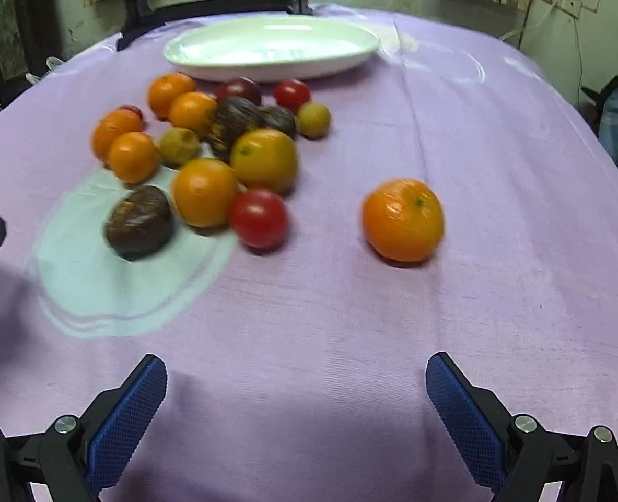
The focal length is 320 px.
Along the viewing direction, how far away is pixel (136, 288) (inches)?
=> Pixel (136, 288) appears at a camera distance of 5.8 inches.
Say how far pixel (504, 165) is from pixel (136, 288). (Unit: inches)
=> A straight line from pixel (504, 165) to pixel (136, 288) would be 10.5 inches long.
Who's farther from the camera here, pixel (329, 195) or pixel (156, 468)?
=> From the camera's viewpoint, the farther of pixel (329, 195) and pixel (156, 468) is pixel (329, 195).
At what distance from the camera does pixel (508, 224) appear (inches)?
=> In camera coordinates, pixel (508, 224) has a depth of 6.9 inches.
How far from the camera would you say pixel (277, 107) is (inches)?
=> The distance between the lens and pixel (277, 107) is 8.6 inches.
How far away from the viewer does pixel (504, 165) sit (inches)?
=> The distance between the lens and pixel (504, 165) is 8.4 inches.
